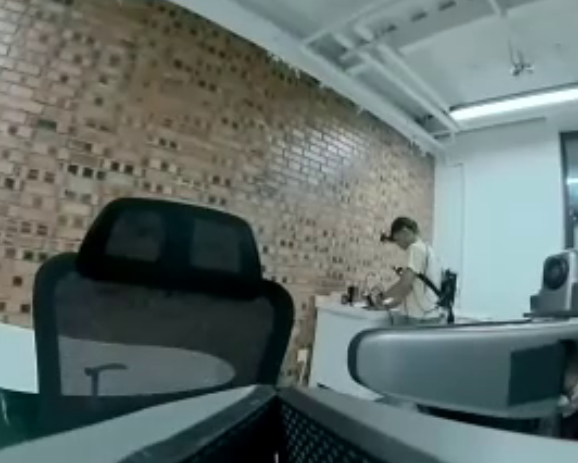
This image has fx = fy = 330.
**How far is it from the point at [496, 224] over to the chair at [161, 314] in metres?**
approx. 3.35m

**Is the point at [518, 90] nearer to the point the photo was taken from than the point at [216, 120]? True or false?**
false

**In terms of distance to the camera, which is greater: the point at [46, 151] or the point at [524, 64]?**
the point at [524, 64]

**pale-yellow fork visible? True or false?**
false

